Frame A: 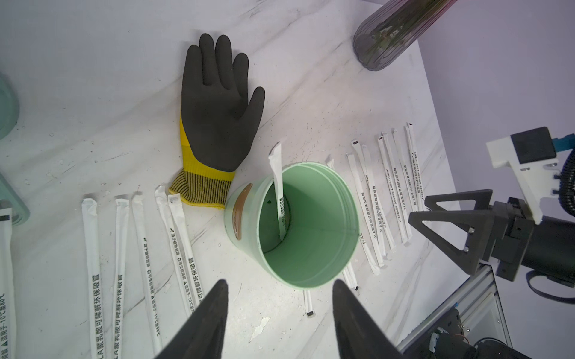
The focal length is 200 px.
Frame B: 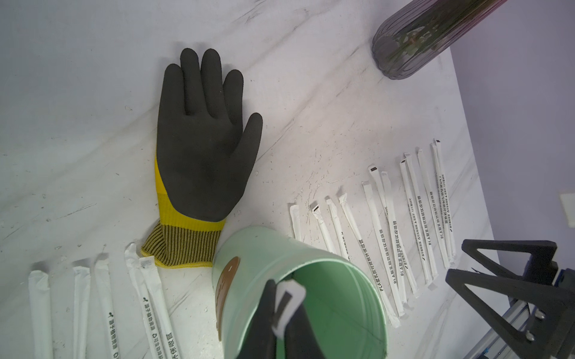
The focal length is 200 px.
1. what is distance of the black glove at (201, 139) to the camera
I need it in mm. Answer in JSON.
{"value_mm": 234}
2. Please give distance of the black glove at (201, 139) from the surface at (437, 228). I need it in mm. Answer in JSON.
{"value_mm": 458}
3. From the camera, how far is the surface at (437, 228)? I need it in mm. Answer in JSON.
{"value_mm": 404}
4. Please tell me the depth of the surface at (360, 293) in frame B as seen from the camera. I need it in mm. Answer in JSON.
{"value_mm": 156}
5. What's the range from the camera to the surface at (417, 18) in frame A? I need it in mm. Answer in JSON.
{"value_mm": 360}
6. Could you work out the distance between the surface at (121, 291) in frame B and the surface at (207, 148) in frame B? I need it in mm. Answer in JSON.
{"value_mm": 166}
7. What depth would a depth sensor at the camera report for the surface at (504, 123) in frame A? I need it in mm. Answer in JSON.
{"value_mm": 496}
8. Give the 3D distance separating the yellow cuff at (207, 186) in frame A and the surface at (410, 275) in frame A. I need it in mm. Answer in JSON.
{"value_mm": 461}
